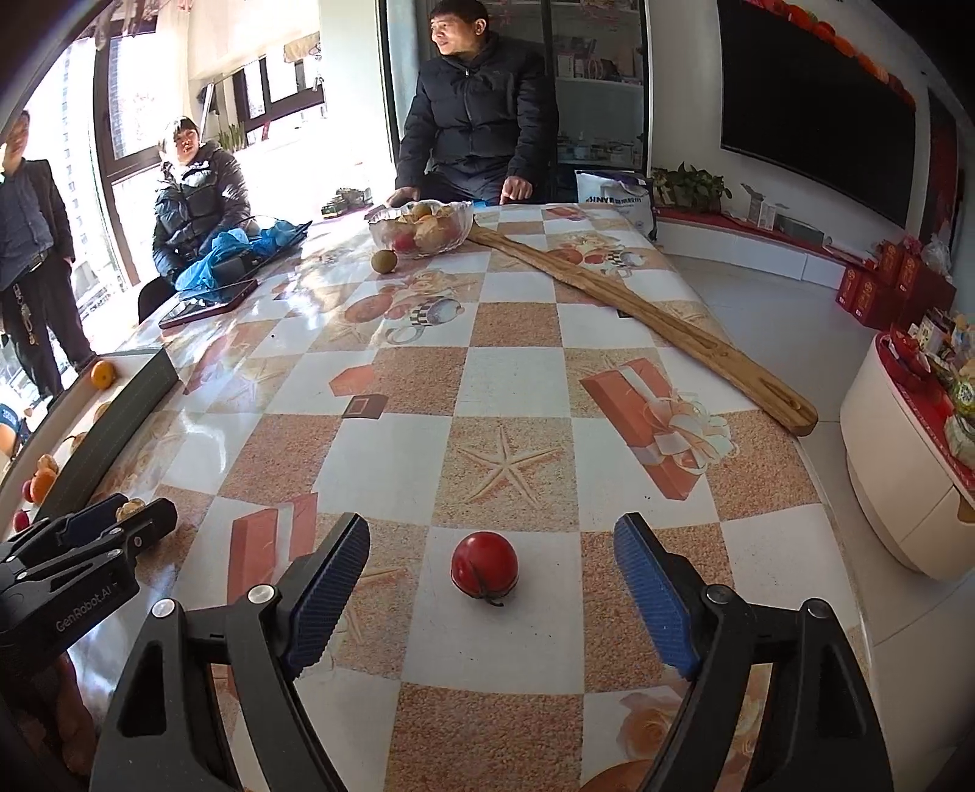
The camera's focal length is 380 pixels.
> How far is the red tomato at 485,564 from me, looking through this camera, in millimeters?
Somewhere near 119 millimeters.
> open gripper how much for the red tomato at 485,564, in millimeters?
About 24 millimeters.
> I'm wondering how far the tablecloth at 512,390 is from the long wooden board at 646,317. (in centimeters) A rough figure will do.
I get 12 centimeters.
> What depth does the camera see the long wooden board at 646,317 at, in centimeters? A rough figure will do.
25 centimeters from the camera.
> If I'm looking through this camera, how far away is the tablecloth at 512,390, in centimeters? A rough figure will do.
The camera is 21 centimeters from the tablecloth at 512,390.
